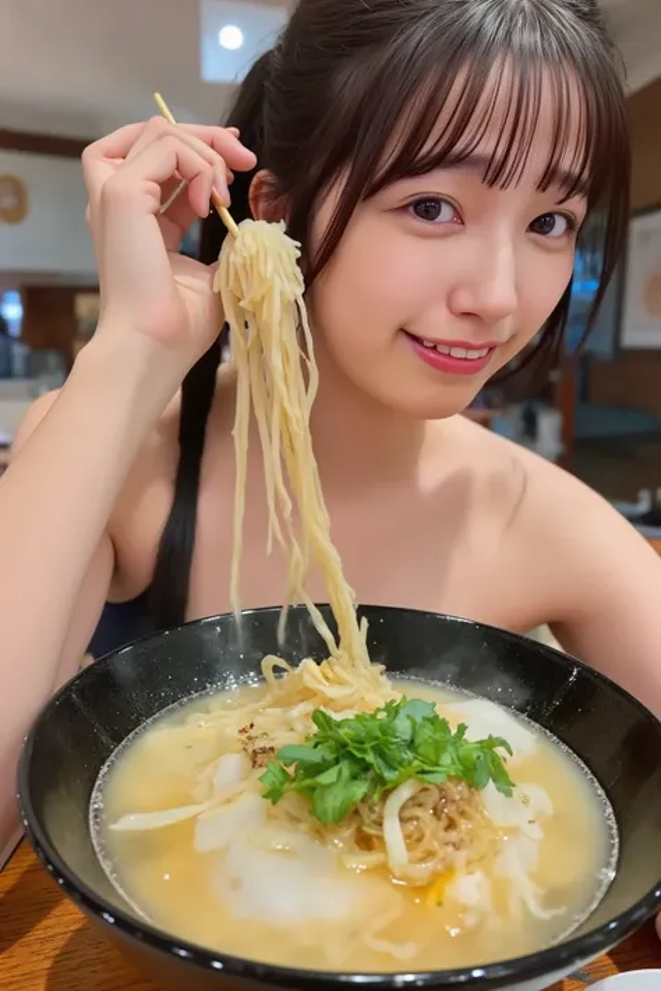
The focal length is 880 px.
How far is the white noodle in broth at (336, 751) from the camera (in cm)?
27.2
